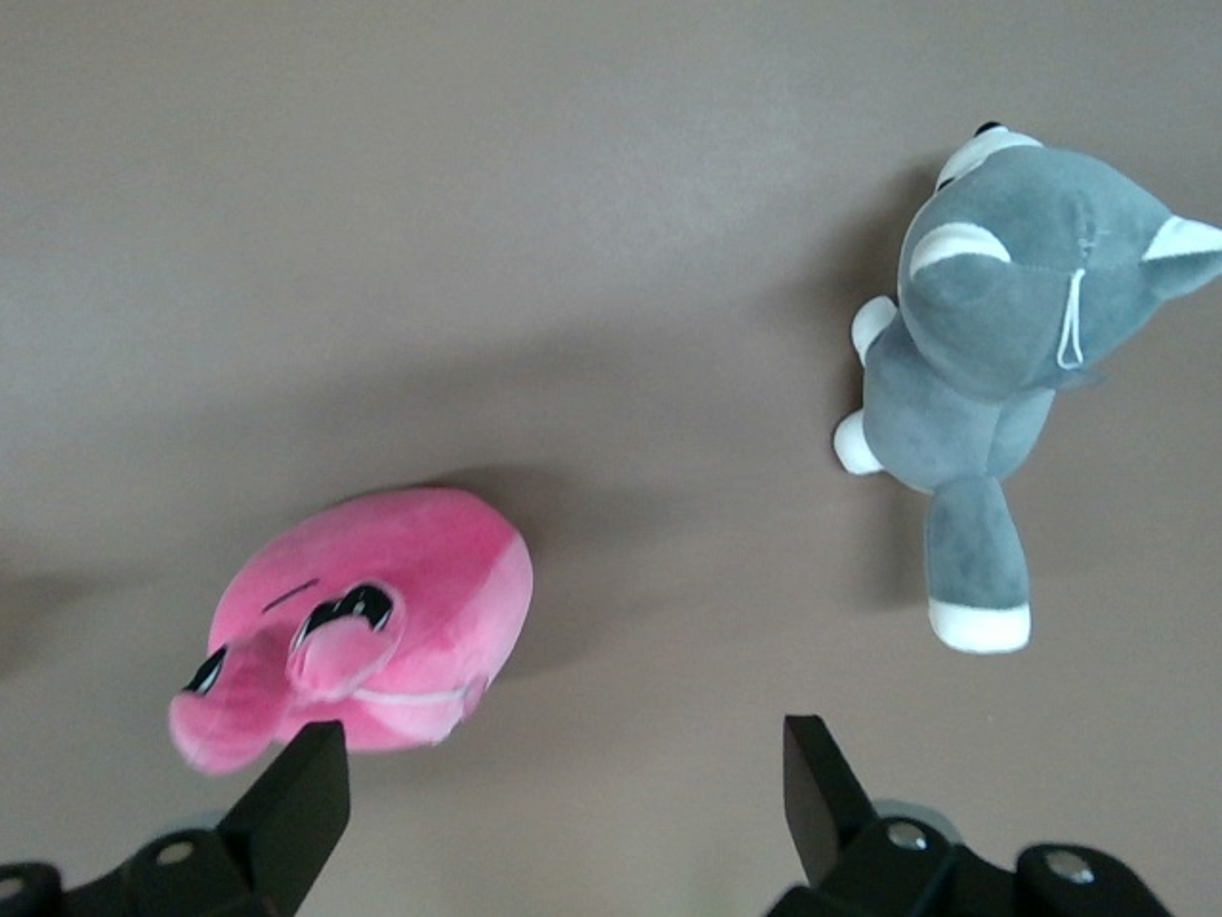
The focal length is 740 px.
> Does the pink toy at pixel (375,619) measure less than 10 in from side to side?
Yes
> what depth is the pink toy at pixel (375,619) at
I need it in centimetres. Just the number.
32.6
